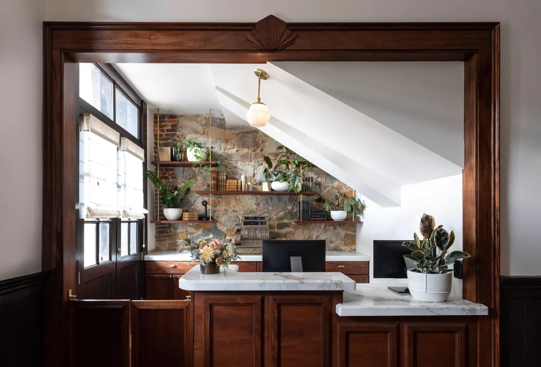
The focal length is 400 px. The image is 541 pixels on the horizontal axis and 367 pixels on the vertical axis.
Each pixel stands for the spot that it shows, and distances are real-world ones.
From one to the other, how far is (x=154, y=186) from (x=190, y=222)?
74 cm

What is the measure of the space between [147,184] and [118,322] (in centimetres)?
296

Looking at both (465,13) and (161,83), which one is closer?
(465,13)

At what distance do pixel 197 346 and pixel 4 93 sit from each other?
1845 millimetres

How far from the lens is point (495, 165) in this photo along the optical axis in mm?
2510

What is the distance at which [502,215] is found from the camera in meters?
2.54

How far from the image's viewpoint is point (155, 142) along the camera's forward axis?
18.9ft

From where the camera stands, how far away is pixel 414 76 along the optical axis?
2768 millimetres

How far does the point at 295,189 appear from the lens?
552 centimetres

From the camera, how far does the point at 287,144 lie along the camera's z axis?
5.21 m

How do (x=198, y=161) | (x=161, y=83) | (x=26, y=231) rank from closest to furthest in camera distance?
(x=26, y=231) < (x=161, y=83) < (x=198, y=161)

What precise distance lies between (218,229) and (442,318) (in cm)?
374

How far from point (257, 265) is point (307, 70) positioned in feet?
9.85

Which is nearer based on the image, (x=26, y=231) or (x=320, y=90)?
(x=26, y=231)

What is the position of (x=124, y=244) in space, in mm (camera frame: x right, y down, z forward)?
(-1613, 670, 4457)

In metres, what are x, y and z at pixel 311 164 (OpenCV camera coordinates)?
(0.61, -0.28, 5.92)

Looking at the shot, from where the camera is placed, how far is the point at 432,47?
2.52 meters

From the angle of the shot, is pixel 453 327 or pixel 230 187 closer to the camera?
pixel 453 327

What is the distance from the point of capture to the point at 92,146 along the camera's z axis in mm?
3490

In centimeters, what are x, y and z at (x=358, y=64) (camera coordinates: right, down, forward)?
(62, -83, 281)

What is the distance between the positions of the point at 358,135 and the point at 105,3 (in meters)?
2.11

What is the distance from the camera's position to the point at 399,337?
255cm

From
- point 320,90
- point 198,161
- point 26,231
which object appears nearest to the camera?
point 26,231
